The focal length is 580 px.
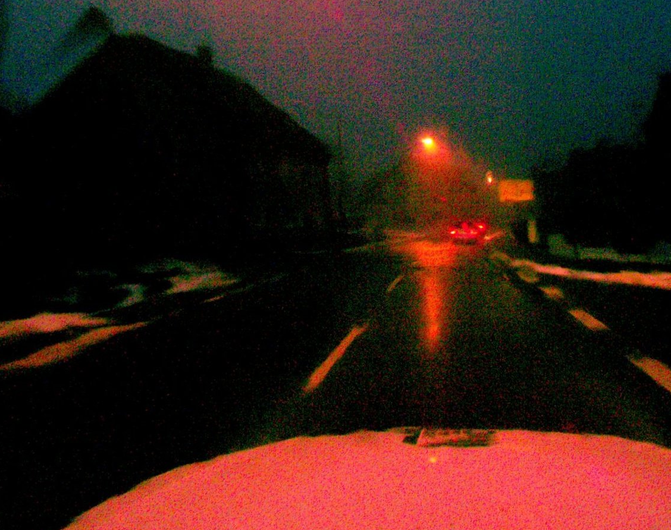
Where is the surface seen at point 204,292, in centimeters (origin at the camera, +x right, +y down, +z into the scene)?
(-253, 52, 1266)

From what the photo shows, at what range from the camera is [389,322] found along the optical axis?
26.9 ft

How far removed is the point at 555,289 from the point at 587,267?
14.9 ft

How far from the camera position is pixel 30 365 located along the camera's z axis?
6.98 m

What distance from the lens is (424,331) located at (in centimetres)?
742

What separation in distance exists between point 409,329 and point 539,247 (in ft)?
55.7

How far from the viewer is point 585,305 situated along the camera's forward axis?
28.5ft

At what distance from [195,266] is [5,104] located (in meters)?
7.72

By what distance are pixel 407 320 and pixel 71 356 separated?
13.3 ft

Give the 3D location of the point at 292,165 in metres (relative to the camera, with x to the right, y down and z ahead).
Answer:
(-2.18, -5.78, 34.16)

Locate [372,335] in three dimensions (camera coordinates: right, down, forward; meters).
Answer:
(0.53, 0.87, 7.43)

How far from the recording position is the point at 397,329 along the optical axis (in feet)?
25.6

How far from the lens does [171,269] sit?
1552 cm

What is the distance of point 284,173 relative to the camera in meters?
31.9

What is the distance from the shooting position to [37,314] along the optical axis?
8.78 metres

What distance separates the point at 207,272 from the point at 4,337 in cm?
755

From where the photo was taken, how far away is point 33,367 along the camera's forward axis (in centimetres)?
683
